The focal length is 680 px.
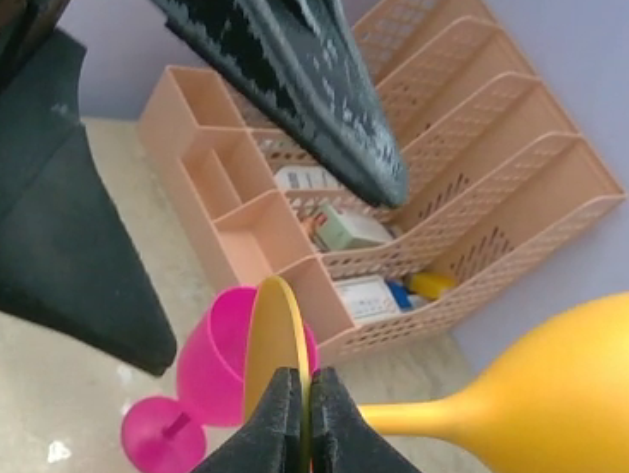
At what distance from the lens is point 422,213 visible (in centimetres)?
87.5

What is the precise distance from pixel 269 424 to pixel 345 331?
0.517 meters

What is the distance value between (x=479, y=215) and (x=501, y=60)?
6.86 inches

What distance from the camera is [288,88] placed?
123mm

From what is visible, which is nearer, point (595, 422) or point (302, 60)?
point (302, 60)

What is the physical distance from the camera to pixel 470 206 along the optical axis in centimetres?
74.8

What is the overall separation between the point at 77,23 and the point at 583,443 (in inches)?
25.17

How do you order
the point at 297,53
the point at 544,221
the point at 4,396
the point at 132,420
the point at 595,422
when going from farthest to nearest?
1. the point at 544,221
2. the point at 132,420
3. the point at 4,396
4. the point at 595,422
5. the point at 297,53

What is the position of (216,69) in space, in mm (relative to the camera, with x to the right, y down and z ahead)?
(-17, -29, 123)

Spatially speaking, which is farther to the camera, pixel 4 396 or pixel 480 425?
pixel 4 396

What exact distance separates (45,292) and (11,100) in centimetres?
6.1

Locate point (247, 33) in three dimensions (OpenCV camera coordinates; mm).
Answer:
(-11, -34, 118)

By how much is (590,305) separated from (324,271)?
17.93 inches

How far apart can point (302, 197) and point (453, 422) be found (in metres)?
0.555

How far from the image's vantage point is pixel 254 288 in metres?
0.465

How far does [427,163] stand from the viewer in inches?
31.65

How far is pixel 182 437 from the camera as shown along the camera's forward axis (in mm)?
543

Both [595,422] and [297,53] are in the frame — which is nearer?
[297,53]

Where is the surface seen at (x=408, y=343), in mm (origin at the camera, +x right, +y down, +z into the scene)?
(112, 128, 797)

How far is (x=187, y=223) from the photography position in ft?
2.290

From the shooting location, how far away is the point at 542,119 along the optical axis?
755mm

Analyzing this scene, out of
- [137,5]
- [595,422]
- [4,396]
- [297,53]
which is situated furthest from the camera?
[137,5]

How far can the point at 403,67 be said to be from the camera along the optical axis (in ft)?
2.482
